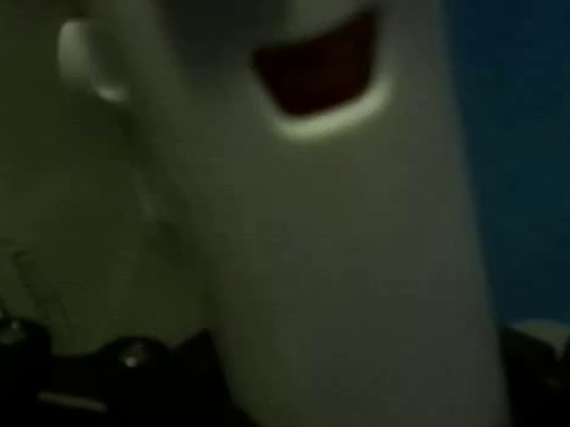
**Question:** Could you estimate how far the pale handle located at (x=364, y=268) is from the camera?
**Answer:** 95 mm

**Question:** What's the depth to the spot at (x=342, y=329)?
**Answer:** 97 mm

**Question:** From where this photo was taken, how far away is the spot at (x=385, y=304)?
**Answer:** 97 mm

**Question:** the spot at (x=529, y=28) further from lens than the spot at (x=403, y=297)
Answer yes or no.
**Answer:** Yes

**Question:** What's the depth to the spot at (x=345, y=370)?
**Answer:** 99 mm

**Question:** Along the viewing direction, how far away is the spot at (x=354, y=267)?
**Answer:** 95 mm

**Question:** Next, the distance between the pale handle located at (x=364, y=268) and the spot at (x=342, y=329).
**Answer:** 7 mm

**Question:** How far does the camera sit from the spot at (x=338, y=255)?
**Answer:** 94 mm

